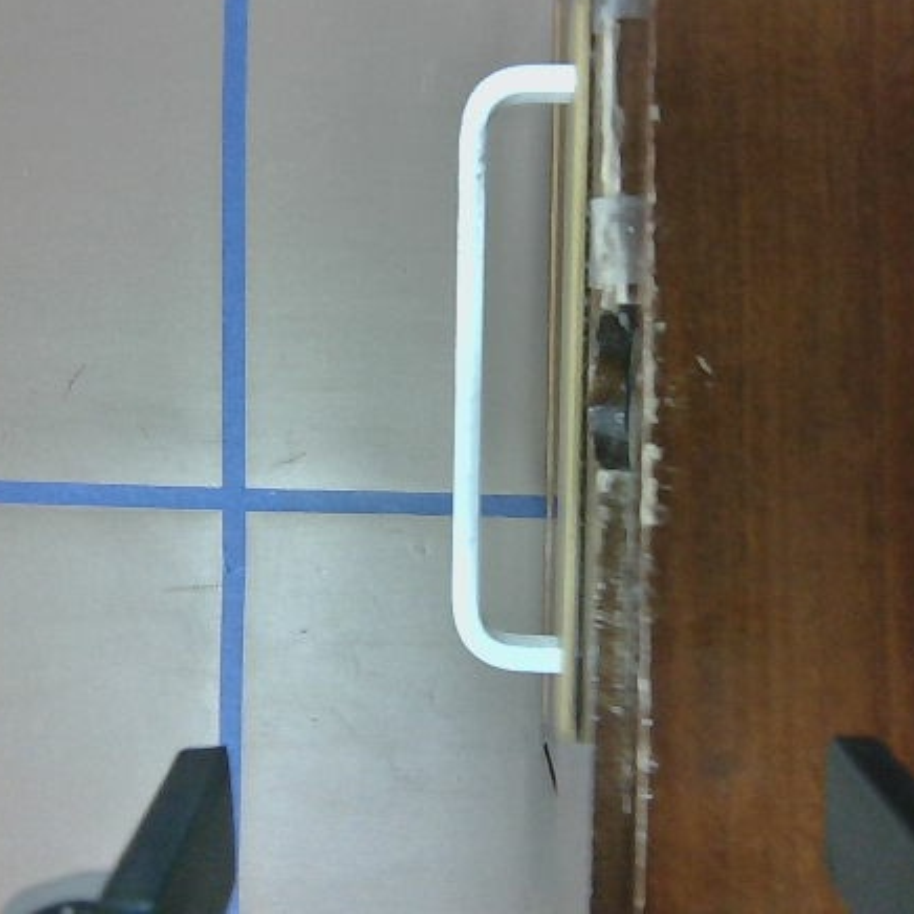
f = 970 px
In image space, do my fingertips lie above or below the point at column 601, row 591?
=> Below
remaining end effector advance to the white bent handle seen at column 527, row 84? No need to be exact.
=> About 12 cm
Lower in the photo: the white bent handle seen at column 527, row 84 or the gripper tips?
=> The gripper tips
